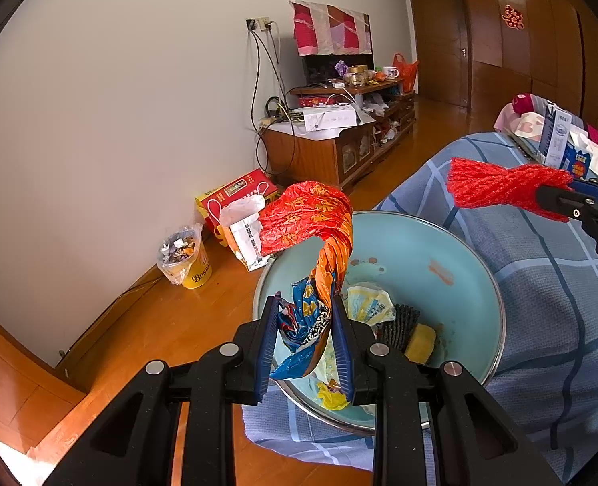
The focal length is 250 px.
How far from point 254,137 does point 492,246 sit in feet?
4.372

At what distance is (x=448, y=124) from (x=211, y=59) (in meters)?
2.523

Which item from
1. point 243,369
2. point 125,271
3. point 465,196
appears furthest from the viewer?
point 125,271

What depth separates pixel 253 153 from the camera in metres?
1.329

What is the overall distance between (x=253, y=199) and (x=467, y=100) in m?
3.642

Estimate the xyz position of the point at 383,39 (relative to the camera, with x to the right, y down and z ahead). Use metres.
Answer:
(0.947, -2.325, 1.987)

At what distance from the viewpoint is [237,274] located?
1.033 meters

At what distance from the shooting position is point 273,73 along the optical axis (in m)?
1.198

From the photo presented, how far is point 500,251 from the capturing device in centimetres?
18.1

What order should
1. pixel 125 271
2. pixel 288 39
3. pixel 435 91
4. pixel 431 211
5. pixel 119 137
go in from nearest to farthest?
pixel 431 211 → pixel 119 137 → pixel 125 271 → pixel 288 39 → pixel 435 91

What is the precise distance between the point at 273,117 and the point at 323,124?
381 millimetres

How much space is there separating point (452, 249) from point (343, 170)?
1.072 metres

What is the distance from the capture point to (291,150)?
49.55 inches

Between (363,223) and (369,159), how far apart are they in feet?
4.229

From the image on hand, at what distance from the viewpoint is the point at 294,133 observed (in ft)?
3.796

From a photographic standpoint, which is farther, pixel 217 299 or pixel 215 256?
pixel 215 256

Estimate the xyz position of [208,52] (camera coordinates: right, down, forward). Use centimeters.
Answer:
(-44.0, -91.6, 86.7)

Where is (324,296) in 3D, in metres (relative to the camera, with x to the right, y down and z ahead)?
(0.013, 0.026, 0.118)

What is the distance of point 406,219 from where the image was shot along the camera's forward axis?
252 mm

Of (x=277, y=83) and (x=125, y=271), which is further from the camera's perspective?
(x=277, y=83)

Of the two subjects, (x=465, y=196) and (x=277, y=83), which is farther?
(x=277, y=83)

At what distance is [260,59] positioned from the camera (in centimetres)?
108.9

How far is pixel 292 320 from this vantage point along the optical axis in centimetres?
11.2
